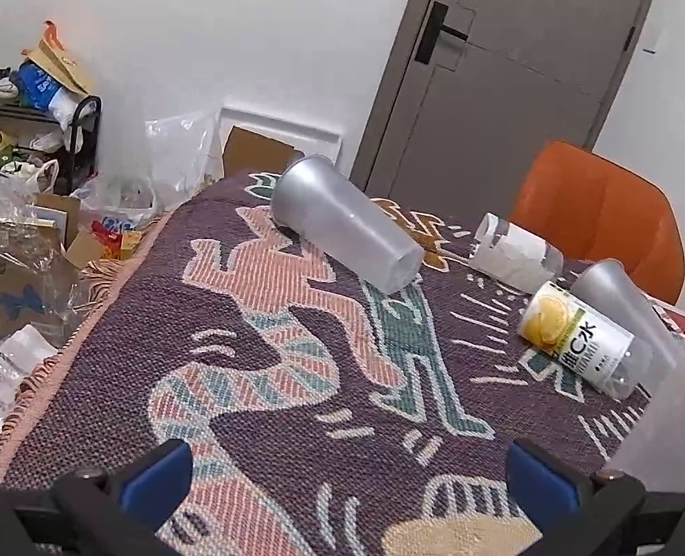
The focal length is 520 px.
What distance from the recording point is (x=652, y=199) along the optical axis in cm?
100.5

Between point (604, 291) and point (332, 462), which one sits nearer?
point (332, 462)

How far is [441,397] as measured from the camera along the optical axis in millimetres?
371

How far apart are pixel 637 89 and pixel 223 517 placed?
2.00m

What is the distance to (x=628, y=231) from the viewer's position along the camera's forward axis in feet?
3.31

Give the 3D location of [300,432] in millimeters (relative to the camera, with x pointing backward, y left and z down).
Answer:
(-299, 26, 92)

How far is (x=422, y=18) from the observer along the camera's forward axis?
1.64 meters

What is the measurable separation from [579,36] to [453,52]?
1.670ft

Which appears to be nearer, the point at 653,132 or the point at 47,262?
the point at 47,262

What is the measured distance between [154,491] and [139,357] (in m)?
0.23

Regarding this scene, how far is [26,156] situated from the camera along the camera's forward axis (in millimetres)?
1540

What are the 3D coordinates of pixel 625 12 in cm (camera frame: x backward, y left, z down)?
(-158.7, -108.7, -106.8)

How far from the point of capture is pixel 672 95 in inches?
55.36

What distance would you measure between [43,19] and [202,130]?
857mm

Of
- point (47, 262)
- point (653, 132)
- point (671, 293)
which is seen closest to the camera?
point (671, 293)

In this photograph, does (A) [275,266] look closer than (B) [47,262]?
Yes

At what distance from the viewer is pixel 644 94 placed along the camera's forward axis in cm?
156.7

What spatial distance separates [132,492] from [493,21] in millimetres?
1923

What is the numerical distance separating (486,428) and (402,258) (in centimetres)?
17.0

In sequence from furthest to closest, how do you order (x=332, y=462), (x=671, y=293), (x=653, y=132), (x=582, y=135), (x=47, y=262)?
1. (x=582, y=135)
2. (x=653, y=132)
3. (x=47, y=262)
4. (x=671, y=293)
5. (x=332, y=462)

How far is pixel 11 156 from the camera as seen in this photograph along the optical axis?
151.9cm

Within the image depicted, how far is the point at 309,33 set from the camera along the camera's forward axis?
167.8 cm

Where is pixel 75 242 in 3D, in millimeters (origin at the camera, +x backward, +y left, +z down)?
(-1249, 717, -106)
